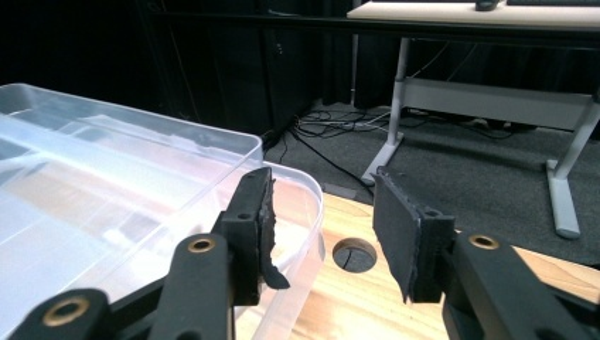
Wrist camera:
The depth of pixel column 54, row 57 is 1.06 metres.
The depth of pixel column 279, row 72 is 1.62 metres.
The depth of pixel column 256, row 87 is 1.57 metres.
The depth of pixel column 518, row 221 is 1.21 metres.
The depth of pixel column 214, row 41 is 1.50 metres.
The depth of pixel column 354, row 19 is 0.95 metres.
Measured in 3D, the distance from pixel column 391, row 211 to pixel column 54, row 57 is 1.37 metres.
